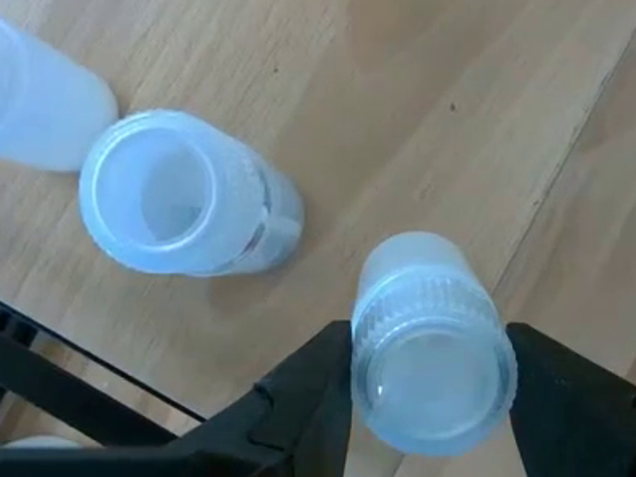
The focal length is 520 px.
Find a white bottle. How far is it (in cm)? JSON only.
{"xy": [426, 342], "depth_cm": 9.4}
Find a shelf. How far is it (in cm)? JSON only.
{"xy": [517, 110], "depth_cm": 15.7}
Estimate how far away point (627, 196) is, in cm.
30.1
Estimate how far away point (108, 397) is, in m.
0.128
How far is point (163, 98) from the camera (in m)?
0.161
